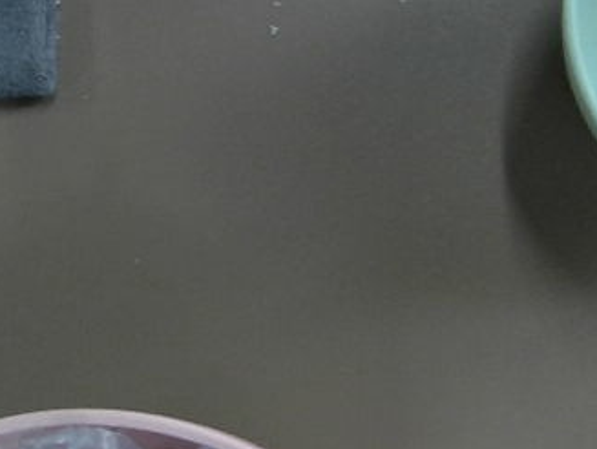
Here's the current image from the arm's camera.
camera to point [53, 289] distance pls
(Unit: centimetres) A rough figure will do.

The camera is 30cm from point [53, 289].

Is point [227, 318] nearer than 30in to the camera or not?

yes

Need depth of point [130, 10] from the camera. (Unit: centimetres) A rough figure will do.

31cm.

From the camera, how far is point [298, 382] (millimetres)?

Depth: 296mm.

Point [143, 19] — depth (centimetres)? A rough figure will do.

Its depth is about 31cm.

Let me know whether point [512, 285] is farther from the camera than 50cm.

no

